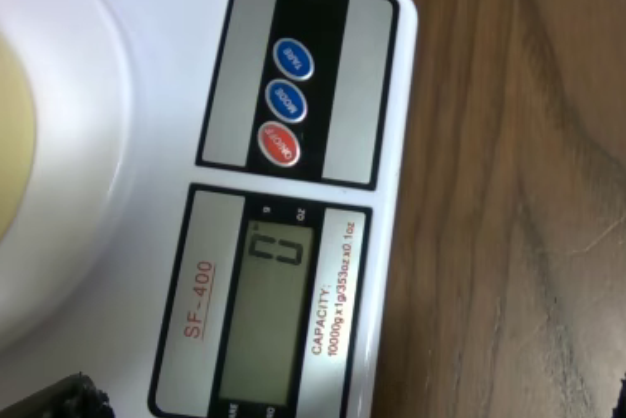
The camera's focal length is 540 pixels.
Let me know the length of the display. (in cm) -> Best guess, 5 centimeters.
